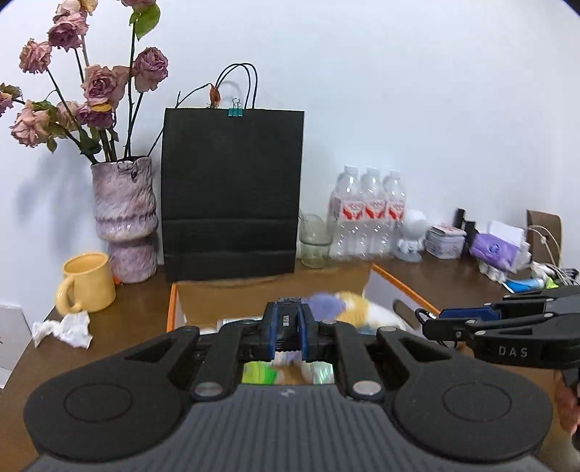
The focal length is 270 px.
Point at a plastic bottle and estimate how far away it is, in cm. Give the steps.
Location: (347, 205)
Opposite edges: (341, 259), (349, 165)
Apparent span = √((349 - 341)² + (259 - 165)²) = 94 px
Actual span ≈ 22.9 cm
Depth = focal length × actual span / apparent span = 270 × 22.9 / 94 = 65.8 cm
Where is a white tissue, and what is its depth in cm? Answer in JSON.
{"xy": [71, 330], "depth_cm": 29.7}
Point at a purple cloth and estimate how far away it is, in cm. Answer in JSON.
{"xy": [325, 305], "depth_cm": 32.5}
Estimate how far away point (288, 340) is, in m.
0.11
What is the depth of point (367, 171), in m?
0.62
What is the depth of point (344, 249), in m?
0.66
